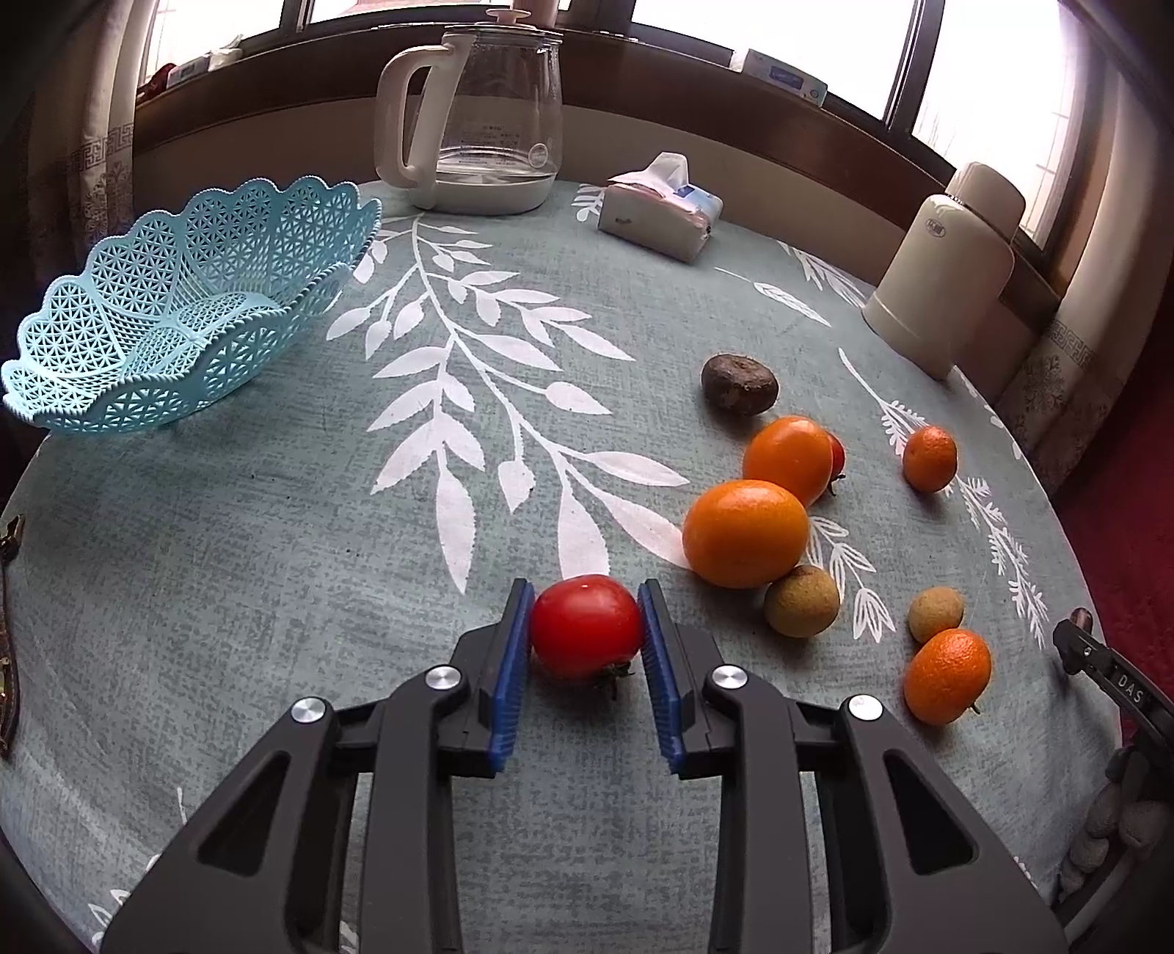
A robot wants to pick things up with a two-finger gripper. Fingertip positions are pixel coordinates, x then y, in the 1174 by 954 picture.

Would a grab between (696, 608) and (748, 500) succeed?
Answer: Yes

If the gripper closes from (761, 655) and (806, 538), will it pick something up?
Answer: Yes

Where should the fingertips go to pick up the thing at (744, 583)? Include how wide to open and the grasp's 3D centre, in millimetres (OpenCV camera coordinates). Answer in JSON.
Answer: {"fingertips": [[773, 672], [812, 544]], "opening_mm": 62, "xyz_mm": [76, 42, 142]}

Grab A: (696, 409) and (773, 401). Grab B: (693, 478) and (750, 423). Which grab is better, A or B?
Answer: A

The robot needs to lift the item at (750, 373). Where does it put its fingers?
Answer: [[680, 369], [783, 427]]

